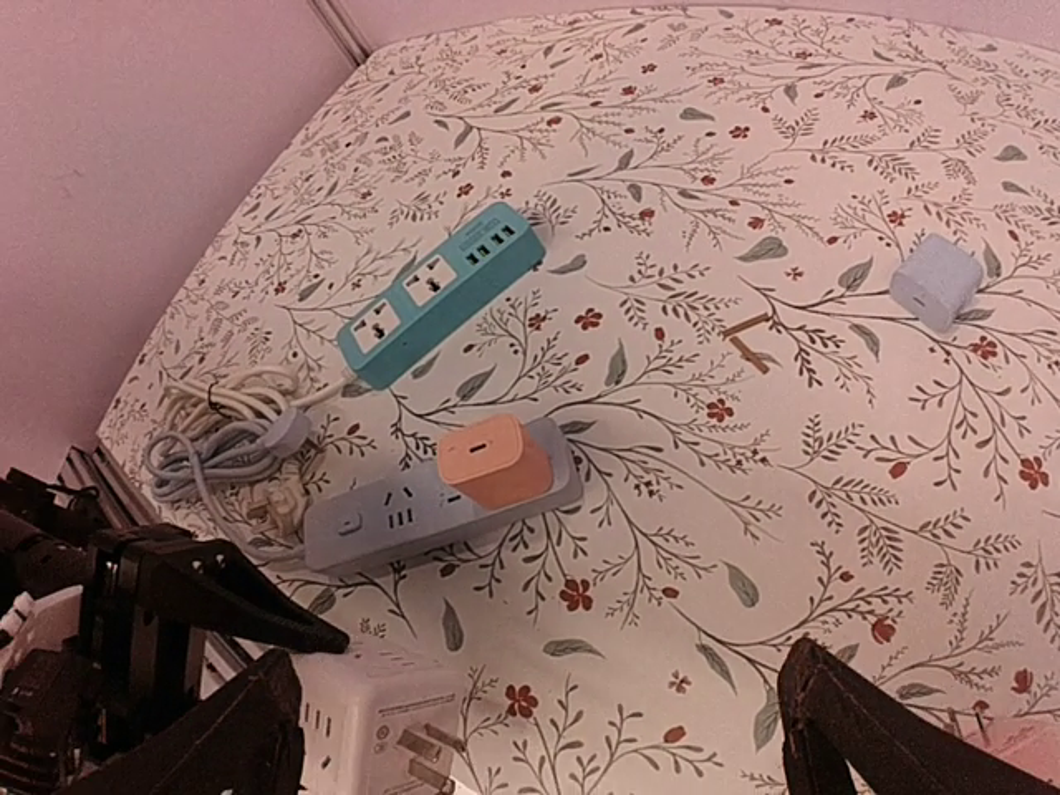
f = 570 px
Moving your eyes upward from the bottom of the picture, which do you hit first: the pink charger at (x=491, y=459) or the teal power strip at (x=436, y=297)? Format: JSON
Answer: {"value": "the pink charger"}
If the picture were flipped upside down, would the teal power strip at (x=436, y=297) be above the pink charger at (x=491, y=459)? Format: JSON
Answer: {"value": "no"}
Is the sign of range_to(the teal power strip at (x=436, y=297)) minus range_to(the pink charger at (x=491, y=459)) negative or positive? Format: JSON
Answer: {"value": "positive"}
